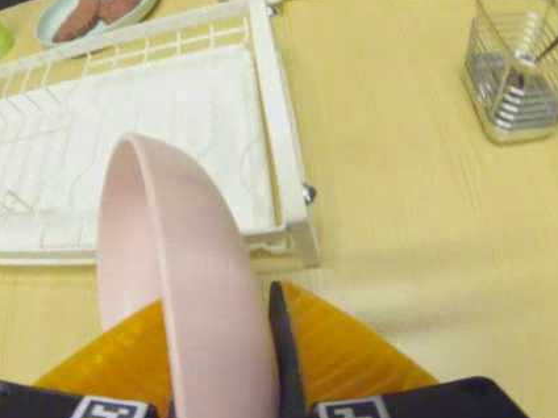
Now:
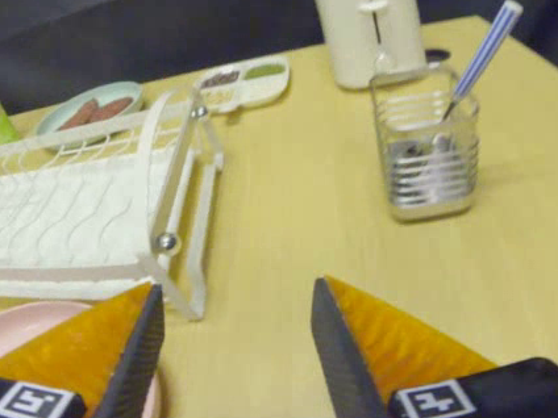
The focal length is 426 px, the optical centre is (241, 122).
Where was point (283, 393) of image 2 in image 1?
[425, 328]
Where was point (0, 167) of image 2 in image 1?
[1, 83]
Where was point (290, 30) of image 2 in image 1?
out of view
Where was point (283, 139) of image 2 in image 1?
[343, 39]
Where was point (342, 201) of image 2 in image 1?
[430, 116]
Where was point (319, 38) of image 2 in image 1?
out of view
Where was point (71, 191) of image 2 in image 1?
[105, 107]
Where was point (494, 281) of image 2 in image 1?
out of view
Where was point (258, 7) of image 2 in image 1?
out of view
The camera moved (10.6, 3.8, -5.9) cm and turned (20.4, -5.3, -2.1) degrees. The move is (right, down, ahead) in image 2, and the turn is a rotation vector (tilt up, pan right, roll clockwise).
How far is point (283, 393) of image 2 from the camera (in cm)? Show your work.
In image 1: (425, 328)
Lens distortion: too large to triangulate
Depth ≈ 20.6 cm
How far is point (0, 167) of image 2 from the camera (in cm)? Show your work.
In image 1: (1, 83)
Lens distortion: too large to triangulate
Depth ≈ 64.7 cm
